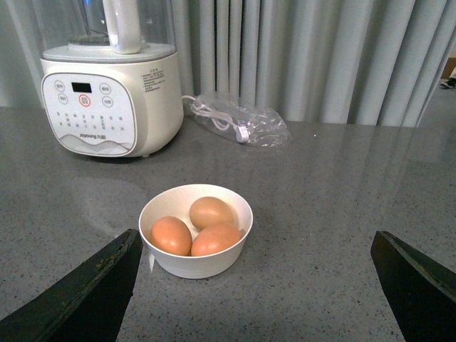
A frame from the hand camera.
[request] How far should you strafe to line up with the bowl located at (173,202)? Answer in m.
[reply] 0.075 m left
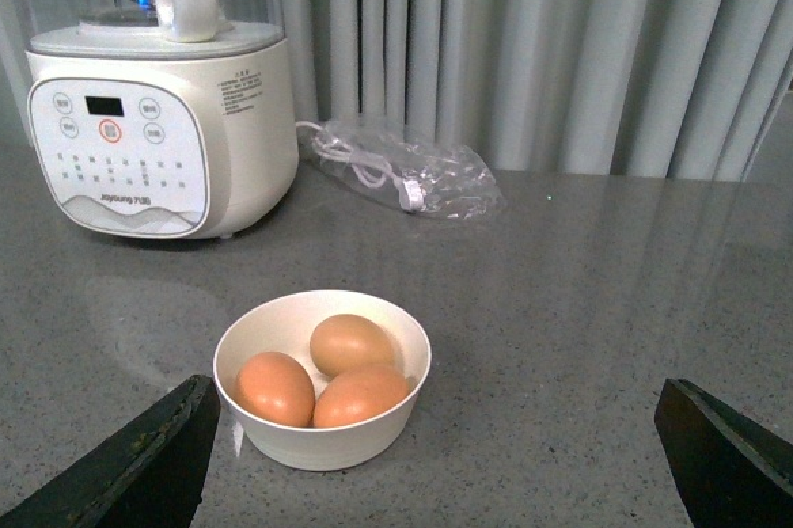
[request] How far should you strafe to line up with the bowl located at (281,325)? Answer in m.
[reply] 0.074 m left
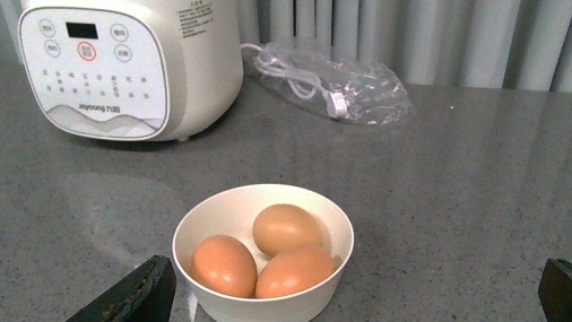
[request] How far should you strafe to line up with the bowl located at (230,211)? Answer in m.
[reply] 0.072 m left
